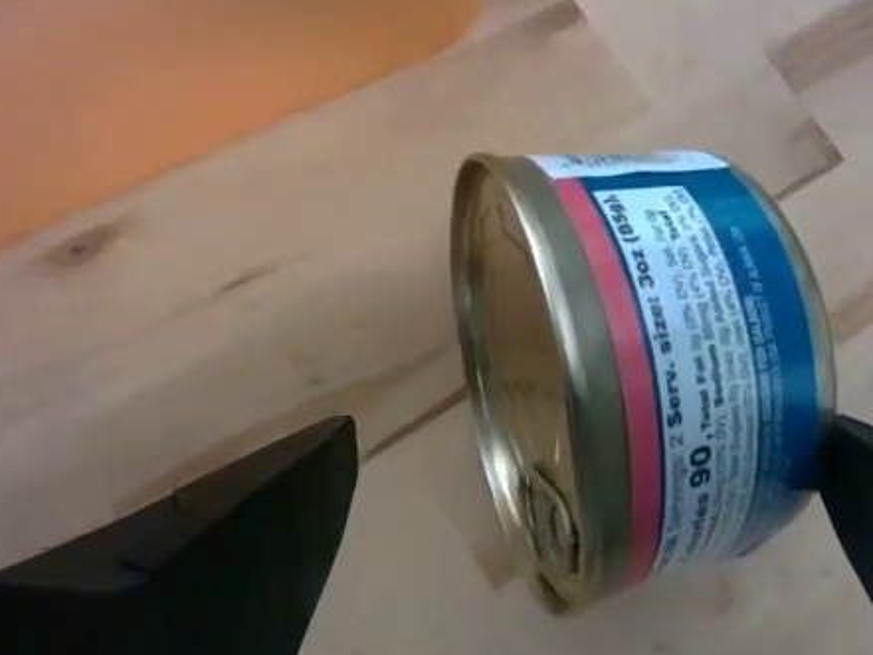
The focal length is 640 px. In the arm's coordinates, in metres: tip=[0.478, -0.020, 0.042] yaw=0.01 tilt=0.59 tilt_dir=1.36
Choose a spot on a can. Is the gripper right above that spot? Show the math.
Can: pixel (654, 361)
Going straight down, the gripper lands at: (589, 438)
Gap right in the picture ≈ 0.003 m
Gap up in the picture ≈ 0.009 m
Picture right, in the arm's axes = (cos(yaw), sin(yaw)) = (cos(0.01), sin(0.01)) = (1.000, 0.010)
Picture up, in the arm's axes = (-sin(yaw), cos(yaw)) = (-0.010, 1.000)
Move = gap right × picture right + gap up × picture up = 0.003 × (1.000, 0.010) + 0.009 × (-0.010, 1.000) = (0.003, 0.009) m
Target = tip + move = (0.478, -0.020) + (0.003, 0.009) = (0.481, -0.011) m
Distance to move = √(0.003² + 0.009²) = 0.009 m
Lined up (within 0.02 m)? 0.009 < 0.02, so yes
